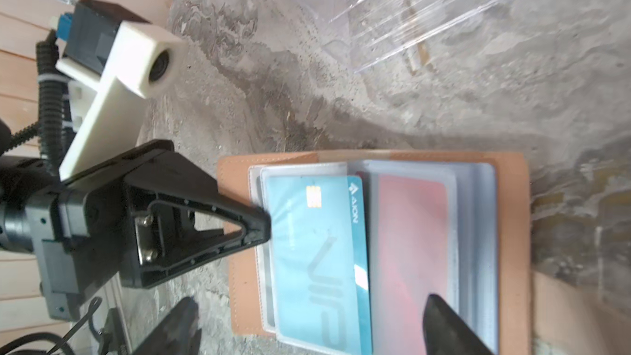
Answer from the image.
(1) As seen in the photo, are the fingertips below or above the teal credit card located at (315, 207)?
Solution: Below.
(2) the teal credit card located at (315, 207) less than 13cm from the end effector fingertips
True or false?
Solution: True.
